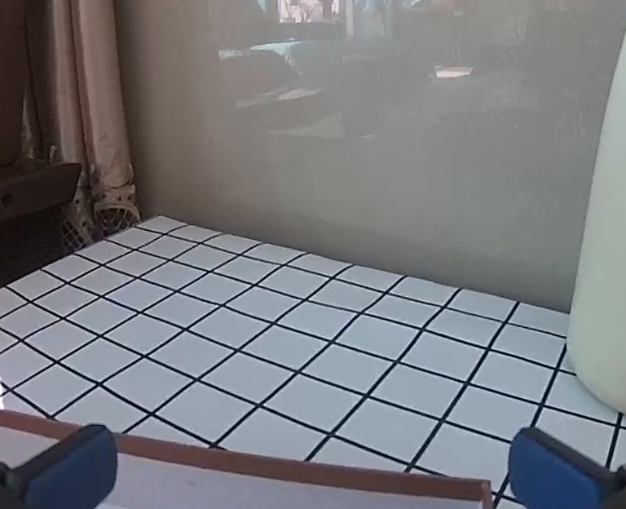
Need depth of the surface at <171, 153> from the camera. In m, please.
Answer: 0.637 m
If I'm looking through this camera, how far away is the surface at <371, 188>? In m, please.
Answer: 0.516 m
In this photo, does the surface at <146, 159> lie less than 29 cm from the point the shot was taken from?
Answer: no
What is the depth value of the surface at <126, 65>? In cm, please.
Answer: 63.3 cm
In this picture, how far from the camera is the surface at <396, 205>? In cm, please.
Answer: 50.7 cm
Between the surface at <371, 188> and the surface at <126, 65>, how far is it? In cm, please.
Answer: 32.0 cm
